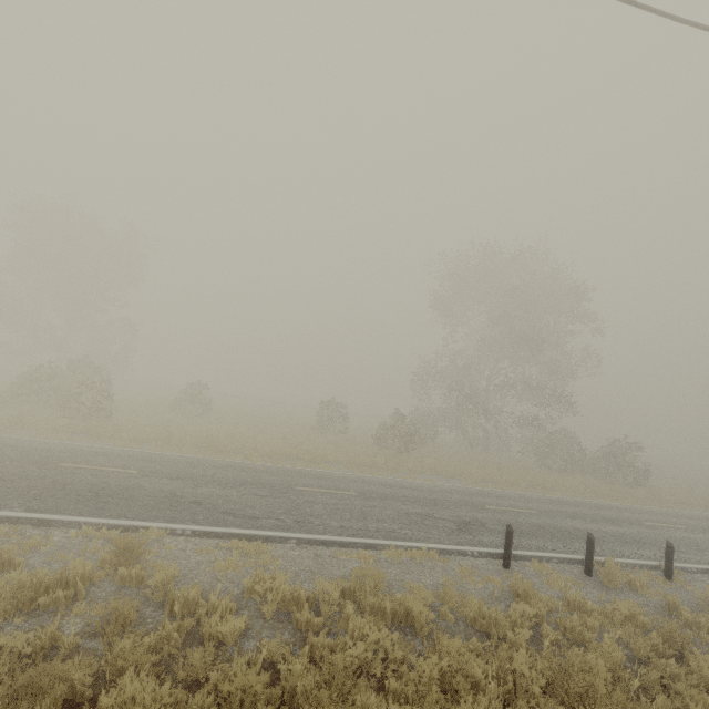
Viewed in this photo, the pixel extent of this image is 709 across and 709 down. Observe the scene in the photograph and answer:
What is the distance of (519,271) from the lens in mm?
29500

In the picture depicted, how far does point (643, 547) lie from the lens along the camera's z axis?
11.9 m

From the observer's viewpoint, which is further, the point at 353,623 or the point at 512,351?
the point at 512,351

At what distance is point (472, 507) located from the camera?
1334 cm

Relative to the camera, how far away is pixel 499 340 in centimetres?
2706

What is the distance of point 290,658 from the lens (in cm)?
494

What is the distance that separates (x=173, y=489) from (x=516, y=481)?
59.6ft

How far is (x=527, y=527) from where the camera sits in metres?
12.0

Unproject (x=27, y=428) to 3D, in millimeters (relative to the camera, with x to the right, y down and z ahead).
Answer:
(-14948, 3364, 16188)

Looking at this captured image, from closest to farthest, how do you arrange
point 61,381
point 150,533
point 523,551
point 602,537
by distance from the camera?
point 150,533
point 523,551
point 602,537
point 61,381

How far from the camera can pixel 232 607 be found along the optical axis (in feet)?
19.0

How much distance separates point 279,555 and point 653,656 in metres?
7.22

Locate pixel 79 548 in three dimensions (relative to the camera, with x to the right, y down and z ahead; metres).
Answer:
(-5.50, 3.88, 7.08)

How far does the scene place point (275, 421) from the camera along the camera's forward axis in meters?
31.0

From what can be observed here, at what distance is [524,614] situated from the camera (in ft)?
21.9

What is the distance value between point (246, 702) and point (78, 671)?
6.56ft

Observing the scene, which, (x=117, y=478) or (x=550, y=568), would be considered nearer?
(x=550, y=568)

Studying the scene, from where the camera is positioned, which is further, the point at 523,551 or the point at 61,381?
the point at 61,381

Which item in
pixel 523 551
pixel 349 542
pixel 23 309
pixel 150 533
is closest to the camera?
pixel 150 533

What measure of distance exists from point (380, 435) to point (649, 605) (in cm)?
1737

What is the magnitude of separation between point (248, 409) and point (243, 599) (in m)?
34.7

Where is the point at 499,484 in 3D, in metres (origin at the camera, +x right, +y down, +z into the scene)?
(8.18, 7.36, 20.05)

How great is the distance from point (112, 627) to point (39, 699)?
33.2 inches
